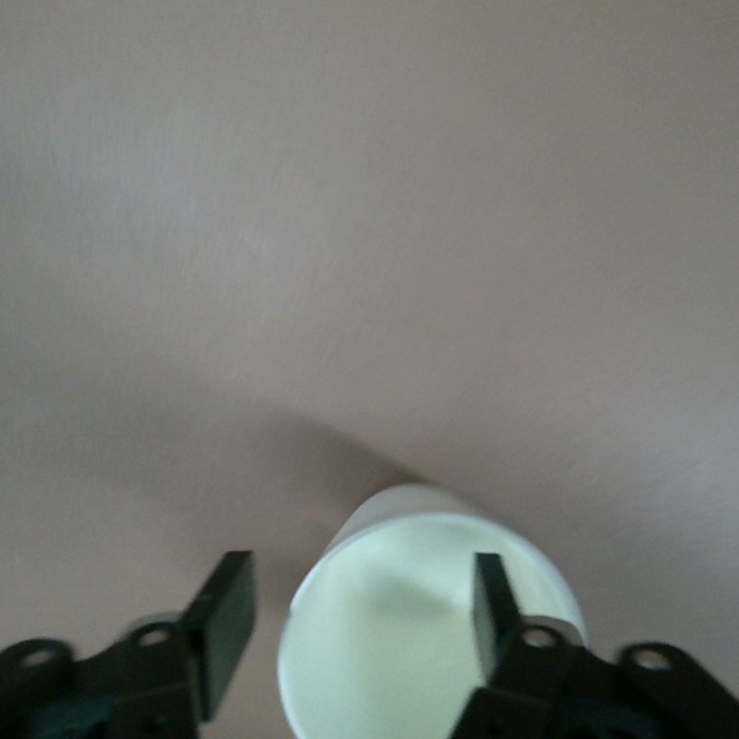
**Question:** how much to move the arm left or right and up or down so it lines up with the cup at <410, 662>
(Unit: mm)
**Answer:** right by 14, down by 40

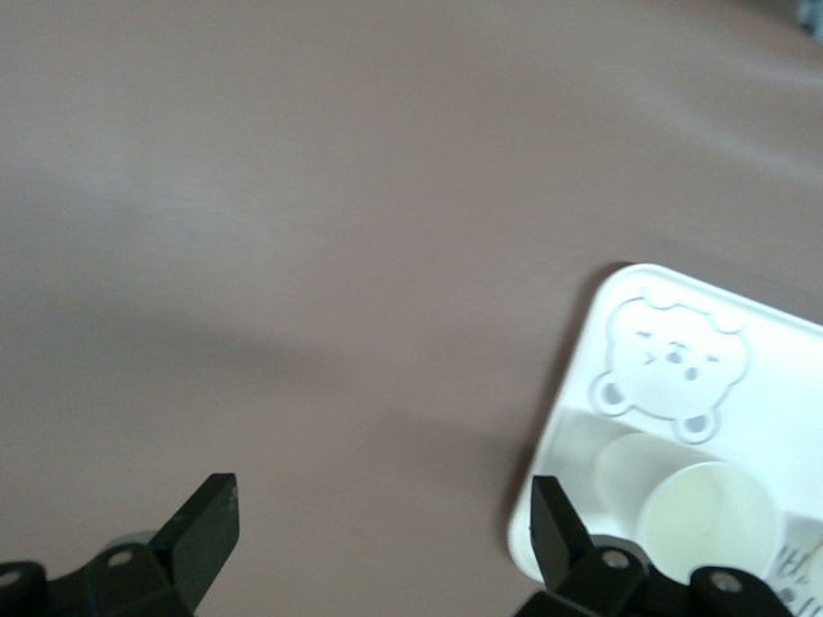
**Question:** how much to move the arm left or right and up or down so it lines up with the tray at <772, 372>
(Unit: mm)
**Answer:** right by 251, up by 8

